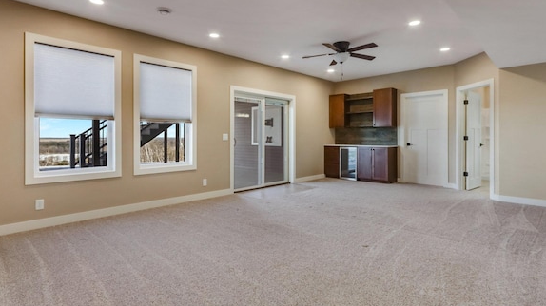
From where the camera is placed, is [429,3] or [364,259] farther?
[429,3]

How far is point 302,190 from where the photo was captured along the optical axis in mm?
6231

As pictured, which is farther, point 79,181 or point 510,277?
point 79,181

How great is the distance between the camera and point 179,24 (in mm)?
4170

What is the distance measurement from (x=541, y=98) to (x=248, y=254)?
5.30 m

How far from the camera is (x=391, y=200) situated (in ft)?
17.4

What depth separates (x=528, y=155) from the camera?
4994mm

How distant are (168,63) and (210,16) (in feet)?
4.30

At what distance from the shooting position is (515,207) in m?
4.76

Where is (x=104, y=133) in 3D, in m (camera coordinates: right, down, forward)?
(-2.53, -0.29, 4.40)

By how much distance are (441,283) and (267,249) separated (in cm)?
150

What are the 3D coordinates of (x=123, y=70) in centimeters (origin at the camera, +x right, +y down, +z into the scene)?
(-220, -121, 431)

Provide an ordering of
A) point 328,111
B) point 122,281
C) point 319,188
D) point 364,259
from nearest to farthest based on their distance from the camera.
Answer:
point 122,281, point 364,259, point 319,188, point 328,111

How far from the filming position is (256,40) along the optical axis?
490cm

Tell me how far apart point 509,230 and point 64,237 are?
5136mm

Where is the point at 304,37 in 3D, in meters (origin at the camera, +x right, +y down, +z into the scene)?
(0.51, -1.86, 4.76)

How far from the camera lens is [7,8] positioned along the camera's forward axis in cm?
335

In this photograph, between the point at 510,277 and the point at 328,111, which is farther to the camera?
the point at 328,111

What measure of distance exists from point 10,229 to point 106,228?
1046mm

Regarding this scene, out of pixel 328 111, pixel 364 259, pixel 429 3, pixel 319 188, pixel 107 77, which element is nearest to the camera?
pixel 364 259

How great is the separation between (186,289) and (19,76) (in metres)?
3.29

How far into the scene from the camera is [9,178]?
11.2 ft

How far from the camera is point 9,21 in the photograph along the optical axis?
3365 mm
